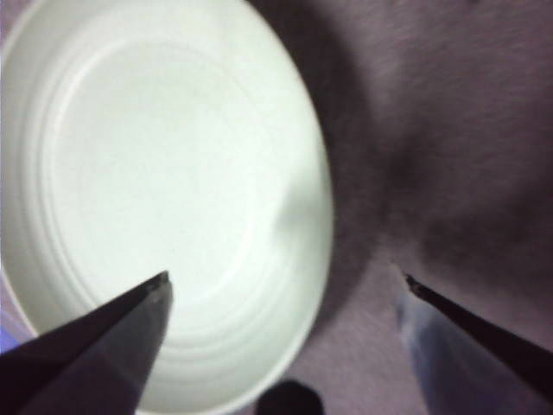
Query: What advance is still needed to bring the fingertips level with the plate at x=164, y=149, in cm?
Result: 5.9 centimetres
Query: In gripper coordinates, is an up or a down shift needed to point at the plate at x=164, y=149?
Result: up
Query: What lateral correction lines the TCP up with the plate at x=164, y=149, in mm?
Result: 54 millimetres left
